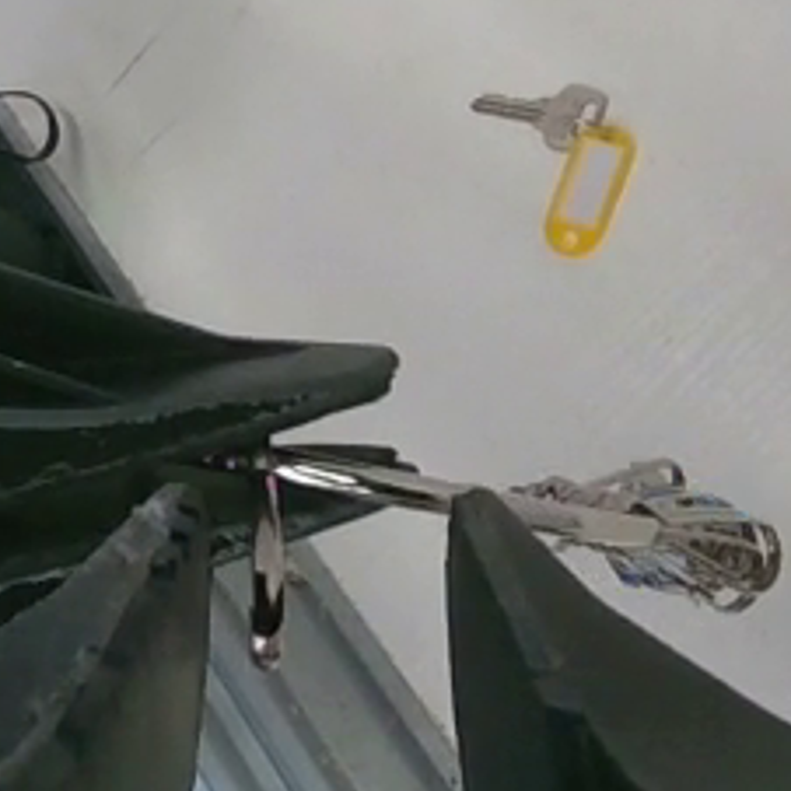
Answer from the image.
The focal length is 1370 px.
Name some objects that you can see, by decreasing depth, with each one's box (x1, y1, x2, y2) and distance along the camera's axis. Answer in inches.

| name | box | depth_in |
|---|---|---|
| silver key | [469, 84, 609, 150] | 19.4 |
| yellow key tag | [546, 122, 637, 259] | 18.9 |

